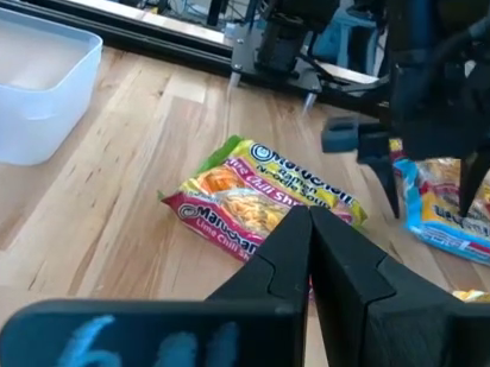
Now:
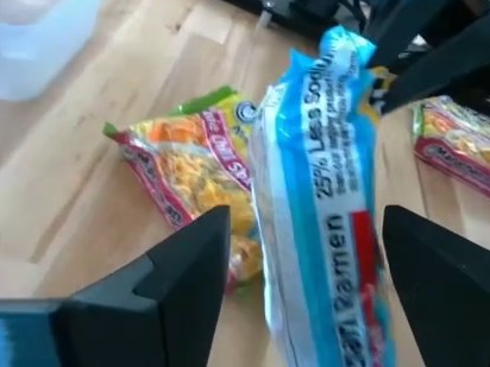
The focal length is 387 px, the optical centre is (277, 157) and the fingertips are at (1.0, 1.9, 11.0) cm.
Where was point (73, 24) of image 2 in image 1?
[79, 90]
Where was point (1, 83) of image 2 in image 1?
[16, 149]
